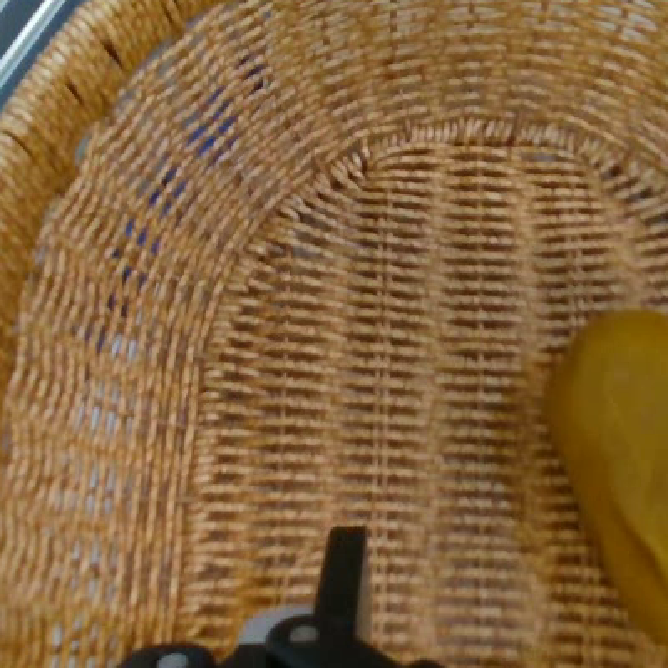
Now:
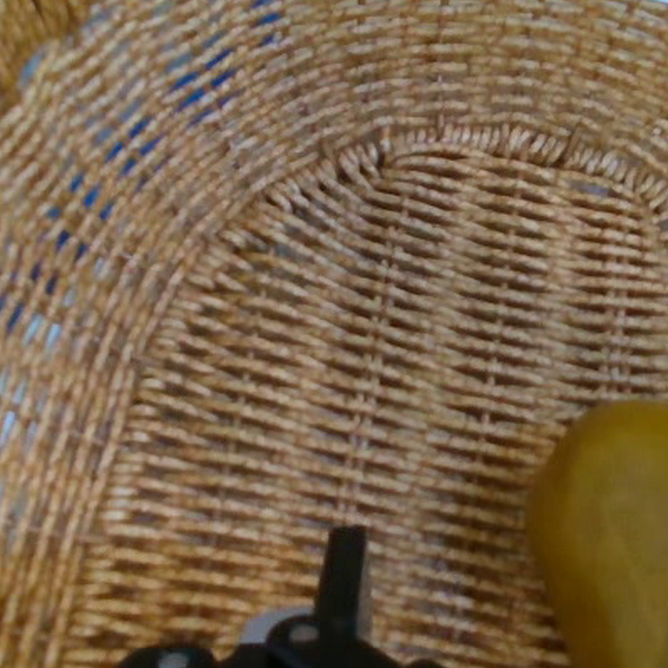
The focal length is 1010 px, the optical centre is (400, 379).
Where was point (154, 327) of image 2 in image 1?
[207, 329]
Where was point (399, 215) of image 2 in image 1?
[385, 207]
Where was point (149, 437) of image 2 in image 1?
[218, 416]
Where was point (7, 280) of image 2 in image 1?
[91, 311]
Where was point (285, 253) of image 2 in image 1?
[300, 254]
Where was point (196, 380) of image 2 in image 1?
[247, 366]
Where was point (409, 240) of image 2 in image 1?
[396, 226]
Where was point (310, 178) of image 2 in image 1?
[310, 190]
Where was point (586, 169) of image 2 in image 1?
[533, 142]
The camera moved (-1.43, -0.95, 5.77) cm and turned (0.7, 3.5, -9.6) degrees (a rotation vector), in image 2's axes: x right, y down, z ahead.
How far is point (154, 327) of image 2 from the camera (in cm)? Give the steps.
In image 1: (207, 329)
Lens distortion: small
Corrected for the turn = (207, 329) rotated by (-0.7, -3.5, 9.6) degrees = (153, 304)
Parallax in y = 304 - 327 = -23 px
Pixels from centre = 304 - 379 = -75 px
Depth = (focal length * move down - pixels from centre * move ahead) / parallax = (1010 * (-0.95) - (-75) * 5.77) / (-23) = (-959.5 - (-432.75)) / (-23) = -526.75 / (-23) = 22.9 cm
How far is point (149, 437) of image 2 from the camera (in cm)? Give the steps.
In image 1: (218, 416)
Lens distortion: small
Corrected for the turn = (218, 416) rotated by (-0.7, -3.5, 9.6) degrees = (149, 392)
Parallax in y = 392 - 437 = -45 px
Pixels from centre = 392 - 379 = 13 px
Depth = (focal length * move down - pixels from centre * move ahead) / parallax = (1010 * (-0.95) - 13 * 5.77) / (-45) = (-959.5 - 75.01) / (-45) = -1034.51 / (-45) = 23.0 cm
